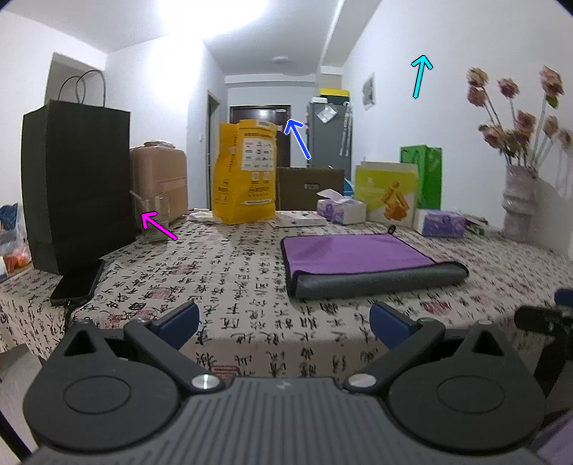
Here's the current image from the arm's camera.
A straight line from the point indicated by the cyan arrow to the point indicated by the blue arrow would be 375.0 cm long.
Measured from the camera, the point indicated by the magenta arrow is 55.9 cm away.
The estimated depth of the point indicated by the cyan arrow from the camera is 120.6 cm.
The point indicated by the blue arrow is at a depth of 471.5 cm.
